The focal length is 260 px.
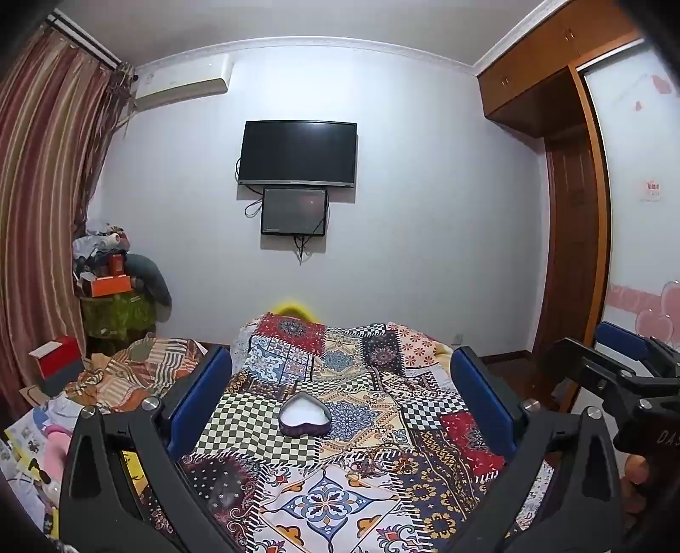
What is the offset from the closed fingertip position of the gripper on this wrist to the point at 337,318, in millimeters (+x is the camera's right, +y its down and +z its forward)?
(-23, 260, 1579)

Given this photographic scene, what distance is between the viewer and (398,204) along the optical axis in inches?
64.53

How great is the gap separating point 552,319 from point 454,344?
902mm

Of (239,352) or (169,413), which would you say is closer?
(169,413)

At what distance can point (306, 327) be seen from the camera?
3.229ft

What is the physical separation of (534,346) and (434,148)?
6.138 ft

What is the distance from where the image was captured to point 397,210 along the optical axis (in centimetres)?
164.3

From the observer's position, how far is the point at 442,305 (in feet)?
5.795

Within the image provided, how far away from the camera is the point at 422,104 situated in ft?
5.110

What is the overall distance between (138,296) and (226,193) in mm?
904

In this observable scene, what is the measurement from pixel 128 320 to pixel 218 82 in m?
1.693

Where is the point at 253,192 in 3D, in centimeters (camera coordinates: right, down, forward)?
(-55.9, -52.0, 154.7)

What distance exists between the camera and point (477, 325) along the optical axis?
5.990 ft

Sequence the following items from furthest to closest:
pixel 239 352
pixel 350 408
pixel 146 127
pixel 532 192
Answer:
pixel 532 192 > pixel 146 127 > pixel 239 352 > pixel 350 408

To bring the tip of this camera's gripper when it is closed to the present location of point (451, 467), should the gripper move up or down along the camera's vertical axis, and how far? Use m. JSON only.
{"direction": "down", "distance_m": 0.259}

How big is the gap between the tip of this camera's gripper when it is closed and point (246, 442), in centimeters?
37.9

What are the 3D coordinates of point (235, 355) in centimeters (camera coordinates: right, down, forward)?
(-33.7, 26.1, 75.9)

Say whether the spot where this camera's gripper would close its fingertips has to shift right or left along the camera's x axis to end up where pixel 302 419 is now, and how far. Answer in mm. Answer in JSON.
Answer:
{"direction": "left", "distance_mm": 71}

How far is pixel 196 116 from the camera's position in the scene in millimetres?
1423

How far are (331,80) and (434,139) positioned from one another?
2.767 feet

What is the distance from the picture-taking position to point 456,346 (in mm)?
1831

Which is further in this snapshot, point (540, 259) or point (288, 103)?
point (540, 259)

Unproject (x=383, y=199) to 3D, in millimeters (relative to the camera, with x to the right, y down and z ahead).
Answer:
(273, -479, 1626)

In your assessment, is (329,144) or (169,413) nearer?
(169,413)

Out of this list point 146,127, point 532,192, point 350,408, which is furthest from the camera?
point 532,192

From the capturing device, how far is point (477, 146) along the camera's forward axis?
163.3cm

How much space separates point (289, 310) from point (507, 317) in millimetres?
1740
